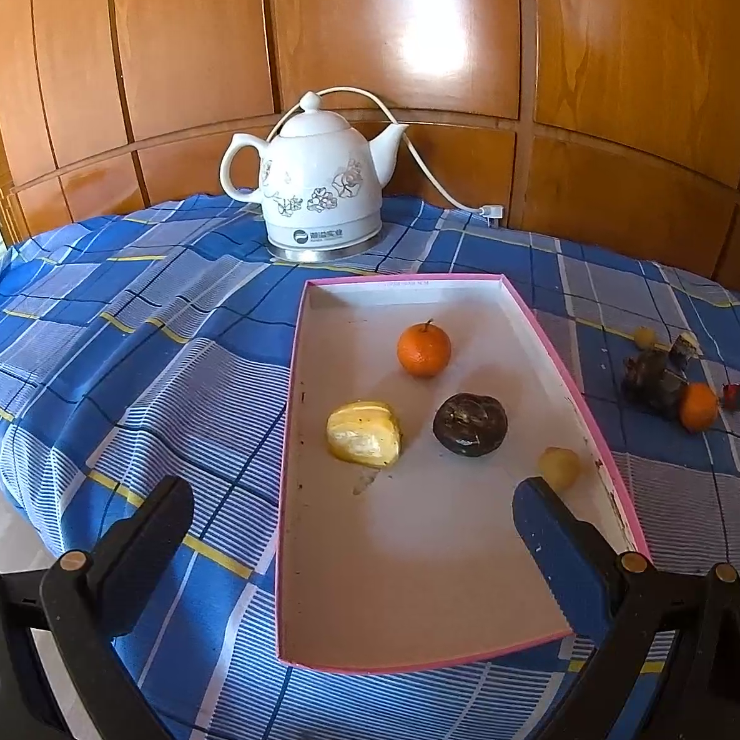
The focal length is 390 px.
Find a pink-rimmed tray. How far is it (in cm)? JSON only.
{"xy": [409, 574], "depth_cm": 17.7}
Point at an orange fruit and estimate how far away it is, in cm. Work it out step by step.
Position in the image: (423, 345)
Edge pixels: (404, 369), (443, 330)
Apparent size = sqrt((443 - 404)^2 + (369 - 330)^2) = 55 px
Real size: about 4.0 cm
Depth = focal length * real size / apparent size = 390 * 4.0 / 55 = 28.4 cm
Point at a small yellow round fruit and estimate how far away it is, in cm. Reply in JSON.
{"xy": [558, 464], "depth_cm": 19.5}
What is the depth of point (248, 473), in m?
0.23
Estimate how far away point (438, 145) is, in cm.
49.2
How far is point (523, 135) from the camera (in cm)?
43.9
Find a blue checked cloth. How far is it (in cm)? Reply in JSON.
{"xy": [121, 354], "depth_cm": 30.4}
